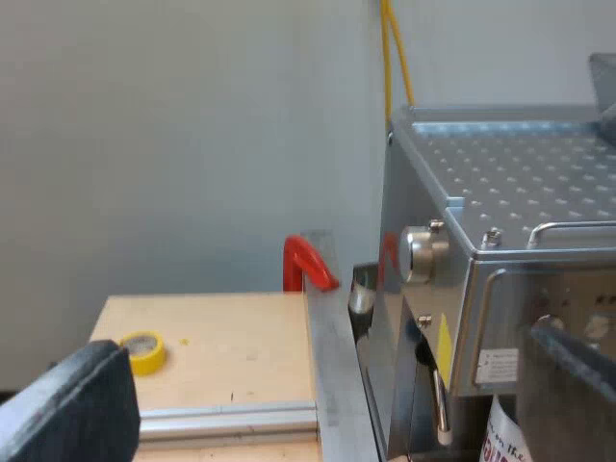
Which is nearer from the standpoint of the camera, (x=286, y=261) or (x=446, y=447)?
(x=446, y=447)

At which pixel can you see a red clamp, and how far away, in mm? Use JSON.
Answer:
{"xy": [306, 262], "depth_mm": 786}

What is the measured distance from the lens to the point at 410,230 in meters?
0.392

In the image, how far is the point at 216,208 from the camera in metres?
1.009

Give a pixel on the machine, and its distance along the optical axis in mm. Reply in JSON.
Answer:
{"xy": [510, 183], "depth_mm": 382}

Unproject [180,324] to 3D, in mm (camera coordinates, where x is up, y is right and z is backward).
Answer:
(-105, -178, -771)

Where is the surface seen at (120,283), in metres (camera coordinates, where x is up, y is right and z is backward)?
(-0.069, -0.352, -1.059)

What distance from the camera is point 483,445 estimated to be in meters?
0.488

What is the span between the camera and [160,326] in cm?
76.8

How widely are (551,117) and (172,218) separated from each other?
690 millimetres

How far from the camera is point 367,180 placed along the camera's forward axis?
1.018 meters

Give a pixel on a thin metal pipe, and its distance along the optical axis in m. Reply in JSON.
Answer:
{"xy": [439, 404], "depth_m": 0.497}

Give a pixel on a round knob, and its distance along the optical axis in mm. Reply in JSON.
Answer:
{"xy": [423, 252], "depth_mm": 380}

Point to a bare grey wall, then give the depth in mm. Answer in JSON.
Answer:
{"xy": [192, 125], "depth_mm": 939}

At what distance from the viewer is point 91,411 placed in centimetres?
10.2

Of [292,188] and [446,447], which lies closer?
[446,447]

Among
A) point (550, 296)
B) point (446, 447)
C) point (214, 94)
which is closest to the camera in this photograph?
point (550, 296)

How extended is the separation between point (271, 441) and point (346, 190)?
1.715ft

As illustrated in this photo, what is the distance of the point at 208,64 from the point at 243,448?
1.887 feet

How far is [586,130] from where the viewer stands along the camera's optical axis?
46.9 cm

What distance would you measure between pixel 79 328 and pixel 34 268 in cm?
14.2

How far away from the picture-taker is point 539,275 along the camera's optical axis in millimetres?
311
